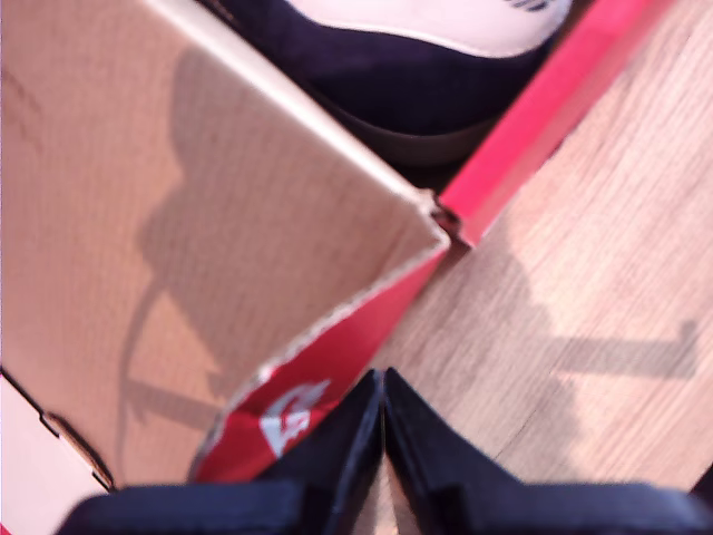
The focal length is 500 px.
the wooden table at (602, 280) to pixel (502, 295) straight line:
1.4 inches
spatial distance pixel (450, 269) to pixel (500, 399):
2.1 inches
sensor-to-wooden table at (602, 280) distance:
7.2 inches
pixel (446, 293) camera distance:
7.7 inches
